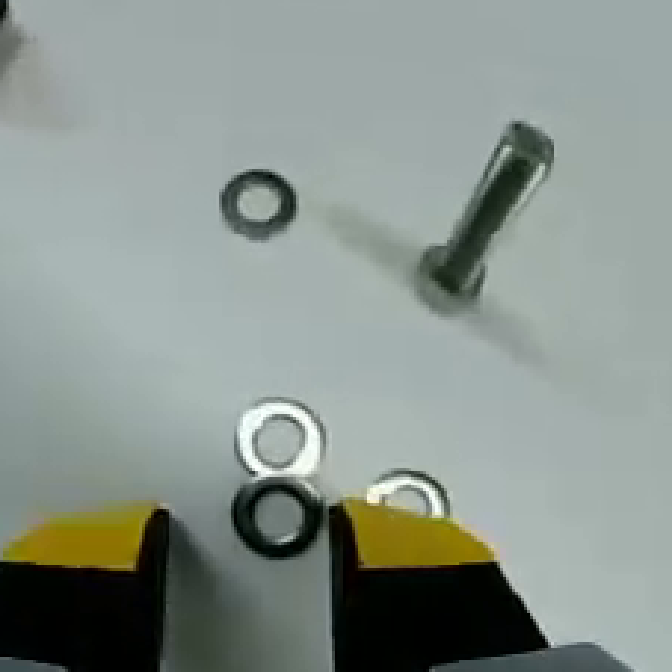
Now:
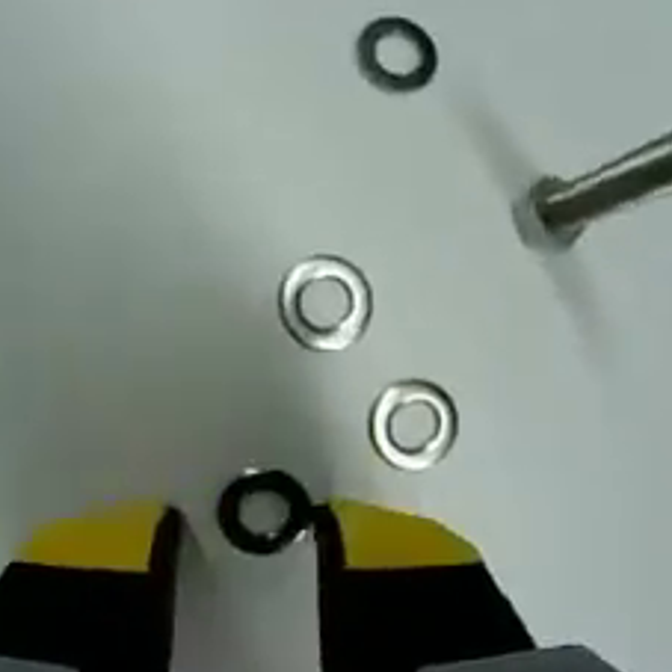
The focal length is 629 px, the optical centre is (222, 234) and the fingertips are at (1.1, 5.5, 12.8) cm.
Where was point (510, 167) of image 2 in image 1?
[395, 254]
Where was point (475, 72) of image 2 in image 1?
[329, 183]
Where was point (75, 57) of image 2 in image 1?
out of view
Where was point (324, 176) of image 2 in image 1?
[234, 331]
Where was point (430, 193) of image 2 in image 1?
[333, 308]
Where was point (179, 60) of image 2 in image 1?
[73, 278]
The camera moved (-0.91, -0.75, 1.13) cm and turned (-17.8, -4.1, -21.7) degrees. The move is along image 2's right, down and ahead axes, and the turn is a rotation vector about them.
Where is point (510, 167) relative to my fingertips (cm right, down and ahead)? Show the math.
Match in image 1: (395, 254)
Lens distortion: too large to triangulate
Estimated depth ≈ 13.4 cm
Right of the camera ≈ 6.7 cm
Down from the camera ≈ -1.6 cm
Offset = (right, down, depth) - fingertips = (6.7, -1.6, 13.4) - (1.1, 5.5, 12.8) = (5.6, -7.1, 0.6) cm
Between the fingers? no
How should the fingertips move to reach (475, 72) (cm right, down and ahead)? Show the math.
Match in image 1: (329, 183)
Lens distortion: too large to triangulate
Estimated depth ≈ 13.8 cm
Right of the camera ≈ 6.0 cm
Down from the camera ≈ -3.9 cm
Offset = (right, down, depth) - fingertips = (6.0, -3.9, 13.8) - (1.1, 5.5, 12.8) = (4.9, -9.4, 1.0) cm
Between the fingers? no
